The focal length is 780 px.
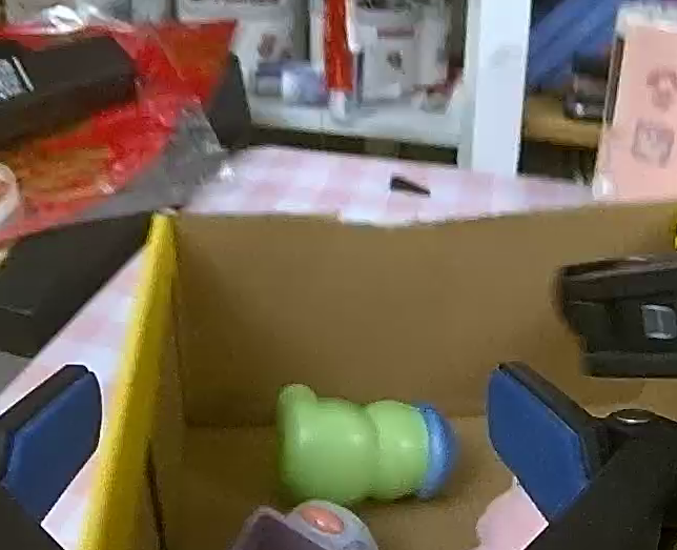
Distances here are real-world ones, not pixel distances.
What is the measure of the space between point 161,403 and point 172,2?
65.7 centimetres

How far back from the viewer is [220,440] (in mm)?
367

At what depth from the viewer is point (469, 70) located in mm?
645

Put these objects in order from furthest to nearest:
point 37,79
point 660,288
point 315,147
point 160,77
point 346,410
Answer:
point 315,147 > point 160,77 > point 37,79 > point 346,410 > point 660,288

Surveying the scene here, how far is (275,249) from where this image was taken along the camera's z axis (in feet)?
1.078

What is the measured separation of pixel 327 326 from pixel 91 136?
31.5 centimetres

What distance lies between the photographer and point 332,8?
0.609 metres

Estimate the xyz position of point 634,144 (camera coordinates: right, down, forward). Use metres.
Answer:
(0.201, -0.084, 0.501)

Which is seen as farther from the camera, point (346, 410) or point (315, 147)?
point (315, 147)

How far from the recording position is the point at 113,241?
499 millimetres

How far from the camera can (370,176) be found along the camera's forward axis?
63.6 centimetres

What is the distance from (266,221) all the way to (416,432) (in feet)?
0.358

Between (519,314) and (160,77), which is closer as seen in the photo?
(519,314)

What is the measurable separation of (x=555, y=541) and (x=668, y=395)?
313 millimetres

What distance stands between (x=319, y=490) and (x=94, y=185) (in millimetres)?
304

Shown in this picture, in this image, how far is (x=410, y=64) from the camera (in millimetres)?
779

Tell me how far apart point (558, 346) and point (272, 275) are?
14.2cm

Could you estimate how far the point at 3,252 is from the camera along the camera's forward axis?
48.2cm

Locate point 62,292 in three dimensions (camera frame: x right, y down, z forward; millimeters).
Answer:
(-170, 13, 465)

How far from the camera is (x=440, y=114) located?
2.471 ft

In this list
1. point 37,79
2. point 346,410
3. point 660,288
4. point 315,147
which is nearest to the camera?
point 660,288

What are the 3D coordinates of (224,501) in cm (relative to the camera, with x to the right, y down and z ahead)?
(-4.9, 10.1, 33.7)

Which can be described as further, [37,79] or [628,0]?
[628,0]
